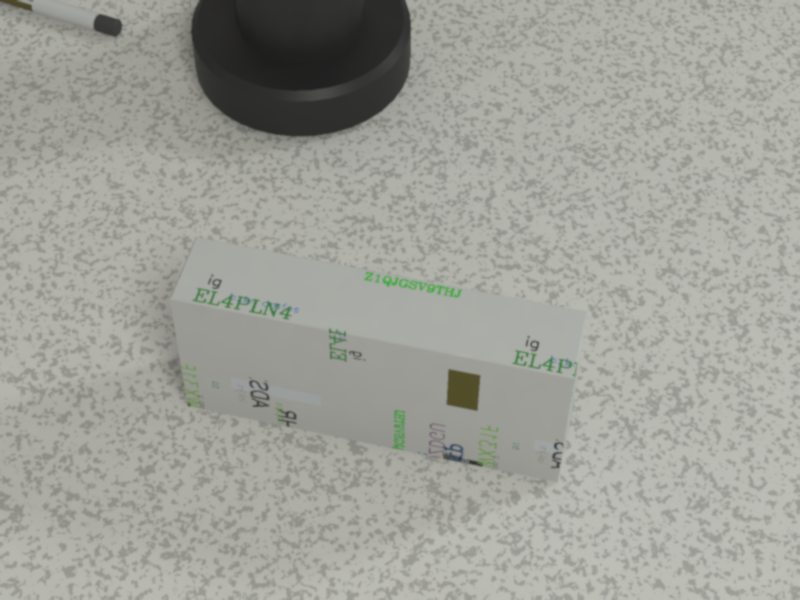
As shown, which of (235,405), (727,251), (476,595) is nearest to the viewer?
(476,595)

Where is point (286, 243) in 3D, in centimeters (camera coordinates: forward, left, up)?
(84.6, 5.9, 3.0)

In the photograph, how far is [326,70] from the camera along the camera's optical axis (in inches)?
34.50

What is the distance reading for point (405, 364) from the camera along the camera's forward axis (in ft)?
2.335

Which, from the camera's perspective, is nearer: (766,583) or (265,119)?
(766,583)

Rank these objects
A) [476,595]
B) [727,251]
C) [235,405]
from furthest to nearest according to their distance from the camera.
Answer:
[727,251], [235,405], [476,595]

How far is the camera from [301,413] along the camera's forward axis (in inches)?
30.02

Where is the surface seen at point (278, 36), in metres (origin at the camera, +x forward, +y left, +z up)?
(0.867, 0.065, 0.141)

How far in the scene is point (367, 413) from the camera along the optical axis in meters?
0.749

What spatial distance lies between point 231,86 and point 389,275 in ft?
0.665

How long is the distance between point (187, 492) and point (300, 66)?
0.254 m

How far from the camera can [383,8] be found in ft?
2.977

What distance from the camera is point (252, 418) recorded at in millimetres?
776

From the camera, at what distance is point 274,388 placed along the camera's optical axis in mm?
751

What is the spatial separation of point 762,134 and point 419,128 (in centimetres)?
19.0

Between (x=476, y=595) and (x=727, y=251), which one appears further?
(x=727, y=251)

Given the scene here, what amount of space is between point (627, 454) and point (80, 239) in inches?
12.00

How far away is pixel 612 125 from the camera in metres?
0.901

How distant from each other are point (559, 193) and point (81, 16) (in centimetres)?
29.9

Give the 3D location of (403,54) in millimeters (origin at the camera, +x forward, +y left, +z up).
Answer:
(893, -2, 135)

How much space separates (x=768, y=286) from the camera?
83.1 centimetres

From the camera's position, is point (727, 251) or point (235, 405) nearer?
point (235, 405)

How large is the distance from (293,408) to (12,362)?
0.482 feet
